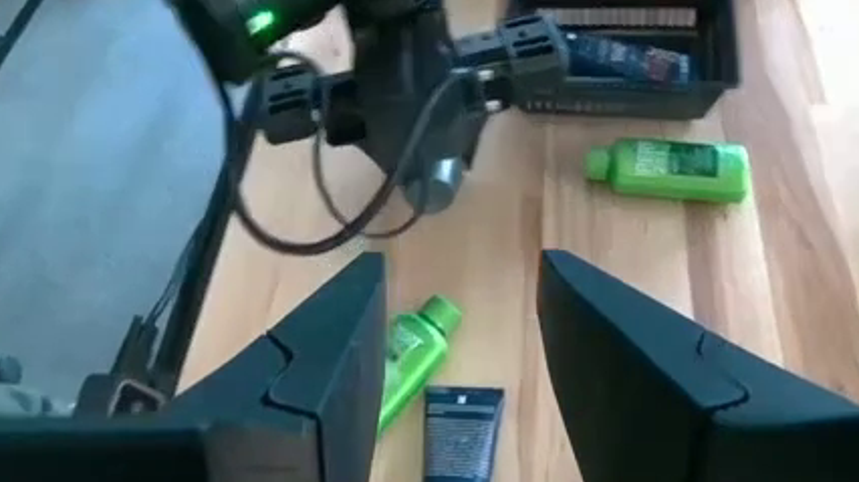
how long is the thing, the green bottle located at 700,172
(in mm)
That's around 97 millimeters.
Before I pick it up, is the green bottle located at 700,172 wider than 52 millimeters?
no
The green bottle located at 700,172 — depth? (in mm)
Its depth is about 401 millimeters.
